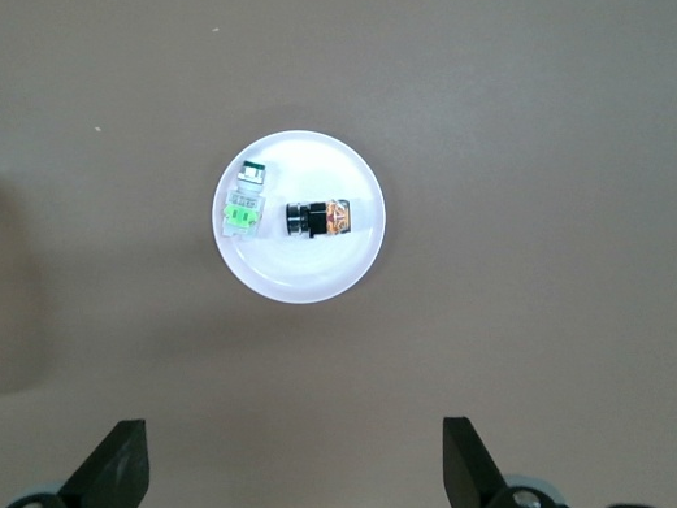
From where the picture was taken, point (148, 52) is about 53 centimeters away.
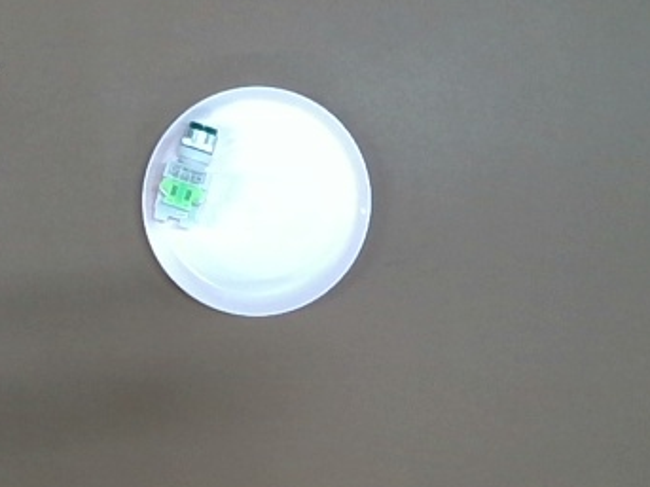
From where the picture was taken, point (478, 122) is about 63 centimeters away.
